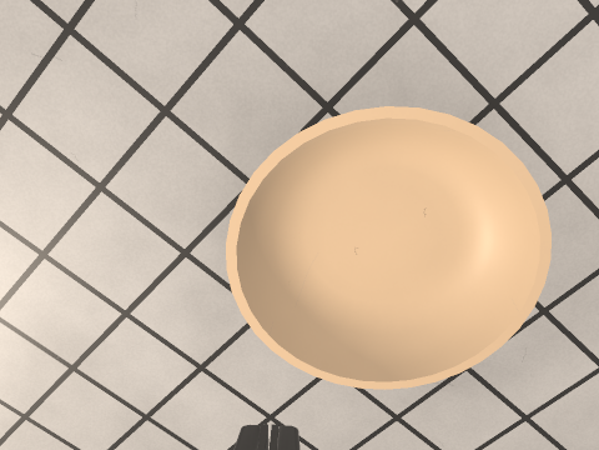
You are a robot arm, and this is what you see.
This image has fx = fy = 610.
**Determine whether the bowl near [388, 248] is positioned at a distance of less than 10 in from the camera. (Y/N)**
Y

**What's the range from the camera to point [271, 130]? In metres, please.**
Depth: 0.173 m.

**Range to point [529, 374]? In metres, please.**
The depth is 0.207 m.

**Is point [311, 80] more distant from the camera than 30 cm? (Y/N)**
N

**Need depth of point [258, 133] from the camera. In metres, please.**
Close to 0.173 m.

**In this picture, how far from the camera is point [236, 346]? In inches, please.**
8.2 in, roughly.

